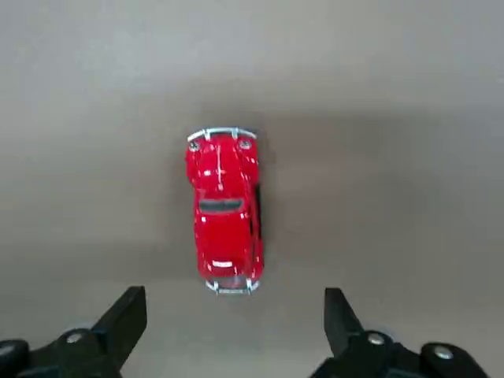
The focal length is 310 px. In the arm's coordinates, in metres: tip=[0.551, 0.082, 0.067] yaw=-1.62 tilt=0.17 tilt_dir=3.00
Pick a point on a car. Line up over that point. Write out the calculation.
Car: pixel (223, 210)
Going straight down, the gripper lands at: (241, 257)
Error right in the picture ≈ -0.011 m
Error up in the picture ≈ 0.032 m
Picture right, in the arm's axes = (cos(yaw), sin(yaw)) = (cos(-1.62), sin(-1.62)) = (-0.049, -0.999)
Picture up, in the arm's axes = (-sin(yaw), cos(yaw)) = (0.999, -0.049)
Move = error right × picture right + error up × picture up = -0.011 × (-0.049, -0.999) + 0.032 × (0.999, -0.049) = (0.033, 0.009) m
New position = tip + move = (0.551, 0.082) + (0.033, 0.009) = (0.584, 0.091) m
Length of the move = √(0.033² + 0.009²) = 0.034 m
Lined up to begin with (within 0.02 m)? 0.034 ≥ 0.02, so no
